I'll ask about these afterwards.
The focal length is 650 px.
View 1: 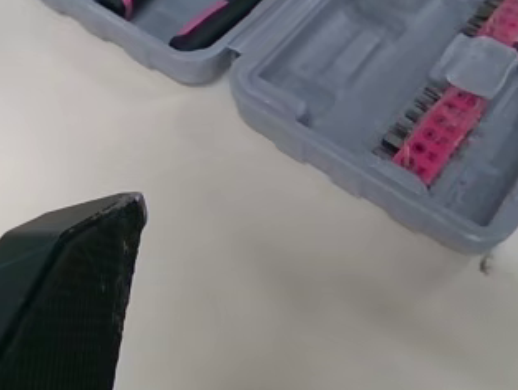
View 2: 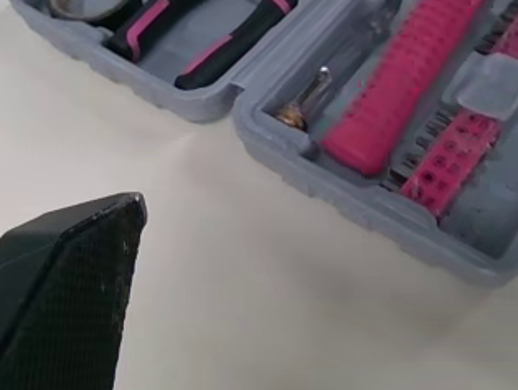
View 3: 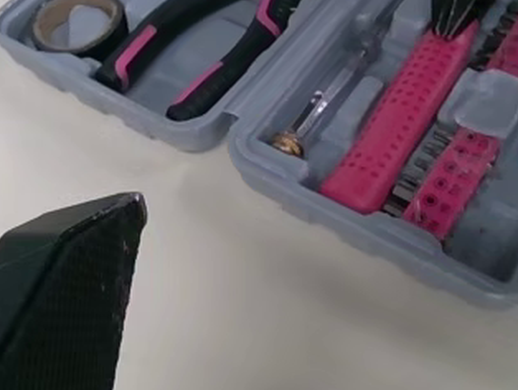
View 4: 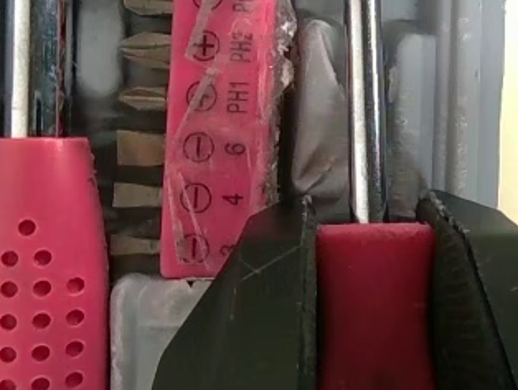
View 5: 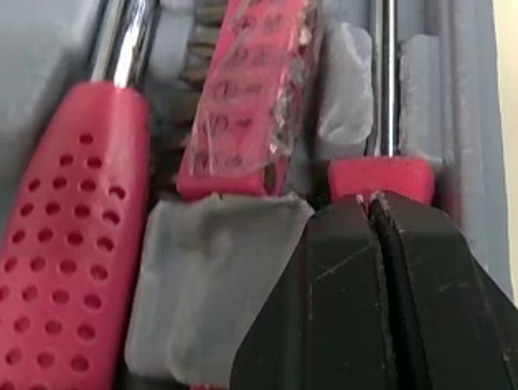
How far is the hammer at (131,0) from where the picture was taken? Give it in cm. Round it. About 13 cm.
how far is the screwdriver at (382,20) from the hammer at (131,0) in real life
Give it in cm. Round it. About 5 cm.
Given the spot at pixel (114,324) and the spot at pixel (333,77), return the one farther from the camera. The spot at pixel (333,77).
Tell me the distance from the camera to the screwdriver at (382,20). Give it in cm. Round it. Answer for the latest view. About 13 cm.
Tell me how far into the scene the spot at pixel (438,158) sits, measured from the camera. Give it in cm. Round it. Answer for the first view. About 23 cm.
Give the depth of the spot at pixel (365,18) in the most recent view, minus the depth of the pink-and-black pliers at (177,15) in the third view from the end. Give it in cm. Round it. -15 cm.
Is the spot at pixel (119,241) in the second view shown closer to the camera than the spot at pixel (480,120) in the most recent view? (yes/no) Yes.
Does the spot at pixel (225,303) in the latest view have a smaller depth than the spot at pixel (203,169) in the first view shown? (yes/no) Yes.
